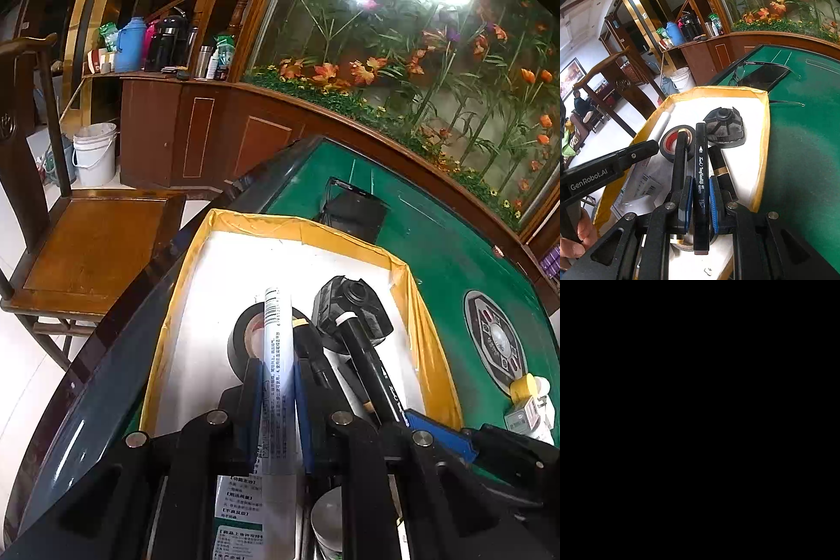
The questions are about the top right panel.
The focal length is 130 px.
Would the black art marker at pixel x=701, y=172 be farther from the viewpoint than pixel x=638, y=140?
Nope.
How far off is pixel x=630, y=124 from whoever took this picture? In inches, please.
Roughly 81.9 in.
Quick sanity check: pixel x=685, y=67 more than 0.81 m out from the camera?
Yep.
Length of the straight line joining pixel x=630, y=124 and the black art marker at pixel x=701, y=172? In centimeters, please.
Roughly 232.9 cm.
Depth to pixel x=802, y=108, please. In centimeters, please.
Depth: 17.5 cm.
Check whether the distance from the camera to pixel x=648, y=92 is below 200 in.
Yep.
